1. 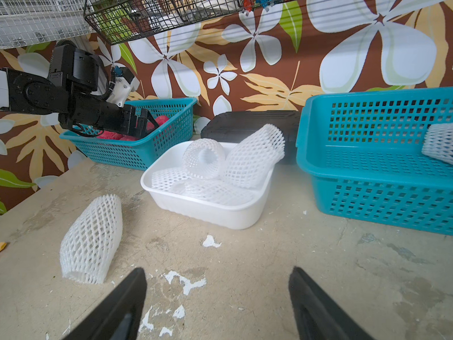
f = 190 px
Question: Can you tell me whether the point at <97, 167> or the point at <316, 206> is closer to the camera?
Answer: point at <316, 206>

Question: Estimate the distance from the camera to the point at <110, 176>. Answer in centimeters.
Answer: 51.6

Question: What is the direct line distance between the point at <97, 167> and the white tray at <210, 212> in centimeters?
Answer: 45.8

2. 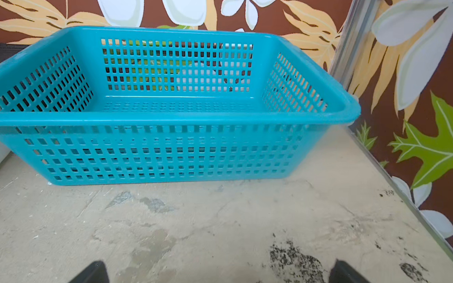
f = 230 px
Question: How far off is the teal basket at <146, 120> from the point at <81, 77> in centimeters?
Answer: 24.6

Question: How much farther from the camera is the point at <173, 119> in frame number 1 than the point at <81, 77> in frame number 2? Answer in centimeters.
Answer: 11.7

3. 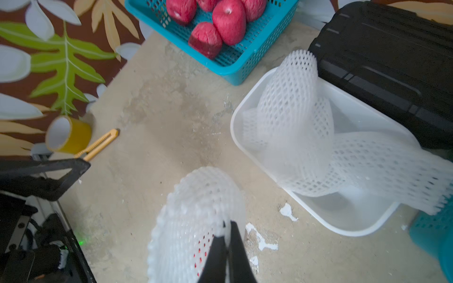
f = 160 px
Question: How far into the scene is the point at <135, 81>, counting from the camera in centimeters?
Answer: 44.6

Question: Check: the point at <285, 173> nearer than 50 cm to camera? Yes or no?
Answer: Yes

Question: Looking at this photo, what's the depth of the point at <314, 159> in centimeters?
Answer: 21.4

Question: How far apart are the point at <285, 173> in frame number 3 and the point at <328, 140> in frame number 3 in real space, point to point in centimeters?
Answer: 7.1

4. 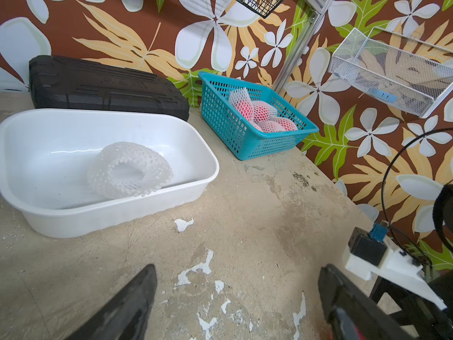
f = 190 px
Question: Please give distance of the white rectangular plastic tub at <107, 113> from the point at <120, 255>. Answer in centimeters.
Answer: 19.6

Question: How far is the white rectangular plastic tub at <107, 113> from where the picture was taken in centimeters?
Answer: 30.4

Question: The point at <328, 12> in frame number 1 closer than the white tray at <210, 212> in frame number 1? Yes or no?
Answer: No

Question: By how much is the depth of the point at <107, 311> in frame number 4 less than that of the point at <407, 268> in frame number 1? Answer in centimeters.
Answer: 17.6

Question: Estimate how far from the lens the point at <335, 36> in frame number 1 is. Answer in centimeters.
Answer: 39.6

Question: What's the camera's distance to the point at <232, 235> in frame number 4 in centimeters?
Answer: 32.1

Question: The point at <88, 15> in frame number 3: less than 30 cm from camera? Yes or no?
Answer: No

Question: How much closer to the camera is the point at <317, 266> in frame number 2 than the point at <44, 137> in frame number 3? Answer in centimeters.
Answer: 27.0

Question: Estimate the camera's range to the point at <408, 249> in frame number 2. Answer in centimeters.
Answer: 23.3

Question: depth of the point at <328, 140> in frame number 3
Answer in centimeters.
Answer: 21.2

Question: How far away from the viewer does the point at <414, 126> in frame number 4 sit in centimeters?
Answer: 49.9

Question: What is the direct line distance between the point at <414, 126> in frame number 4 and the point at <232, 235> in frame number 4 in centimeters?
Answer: 59.2

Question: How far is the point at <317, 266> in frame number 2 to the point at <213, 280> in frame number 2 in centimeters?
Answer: 9.5

